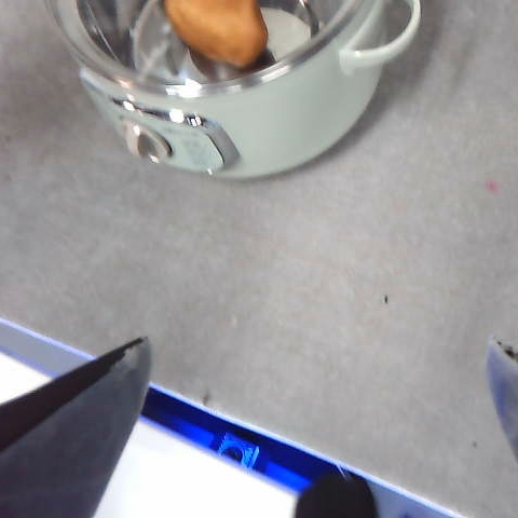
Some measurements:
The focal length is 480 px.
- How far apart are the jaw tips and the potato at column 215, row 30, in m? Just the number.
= 0.310
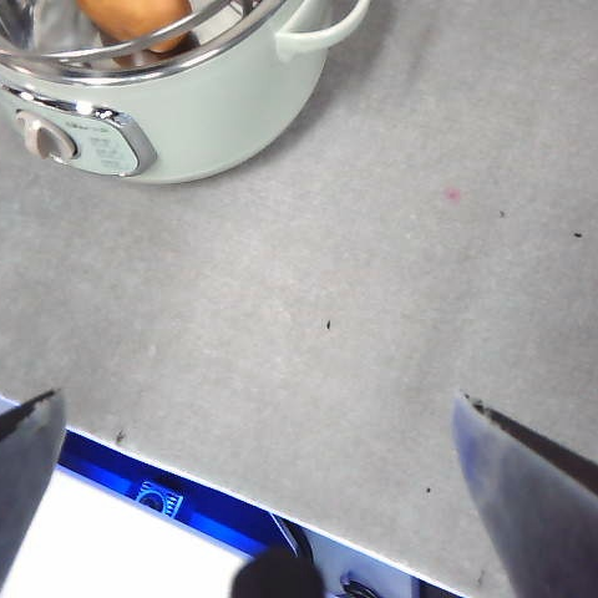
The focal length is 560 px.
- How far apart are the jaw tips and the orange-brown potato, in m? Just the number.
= 0.313
